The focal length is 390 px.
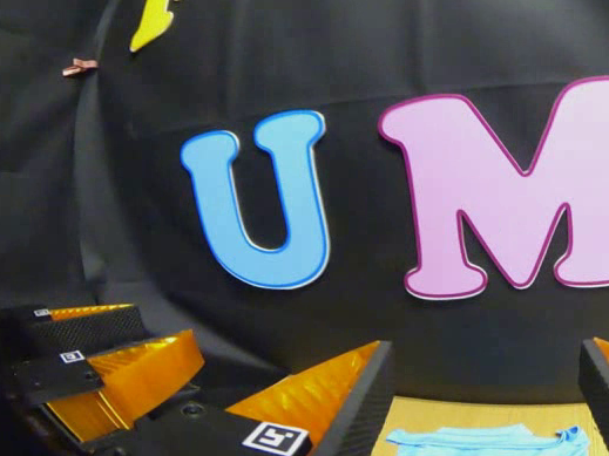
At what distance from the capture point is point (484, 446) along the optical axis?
0.482m

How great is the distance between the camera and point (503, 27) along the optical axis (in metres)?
0.368

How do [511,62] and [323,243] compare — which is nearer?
[511,62]

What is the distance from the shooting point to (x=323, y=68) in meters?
0.520

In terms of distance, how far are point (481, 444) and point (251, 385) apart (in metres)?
0.556

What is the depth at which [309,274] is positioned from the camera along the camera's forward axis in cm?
61.5

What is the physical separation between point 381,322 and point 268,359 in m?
0.369

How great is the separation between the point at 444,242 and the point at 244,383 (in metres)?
0.676

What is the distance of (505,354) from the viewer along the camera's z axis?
19.41 inches

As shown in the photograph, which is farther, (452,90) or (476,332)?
(476,332)

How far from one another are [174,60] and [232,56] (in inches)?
7.26

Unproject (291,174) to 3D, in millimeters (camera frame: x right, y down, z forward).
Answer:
(-22, -91, 576)

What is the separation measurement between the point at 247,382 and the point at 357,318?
44.7cm

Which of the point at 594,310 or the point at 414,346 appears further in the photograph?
the point at 414,346

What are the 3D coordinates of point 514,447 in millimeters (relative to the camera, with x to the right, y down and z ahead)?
(273, 426, 449)

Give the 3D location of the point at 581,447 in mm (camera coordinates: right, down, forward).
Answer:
(362, 431, 384)

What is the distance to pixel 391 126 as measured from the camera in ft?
1.567

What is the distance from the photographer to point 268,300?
0.697 metres

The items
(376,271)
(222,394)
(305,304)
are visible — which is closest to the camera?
(376,271)

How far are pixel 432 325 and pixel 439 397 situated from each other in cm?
22.8

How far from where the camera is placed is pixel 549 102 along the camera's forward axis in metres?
0.359

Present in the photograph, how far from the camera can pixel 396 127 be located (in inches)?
18.67

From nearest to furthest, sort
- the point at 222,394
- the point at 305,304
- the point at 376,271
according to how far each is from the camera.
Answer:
the point at 376,271 → the point at 305,304 → the point at 222,394
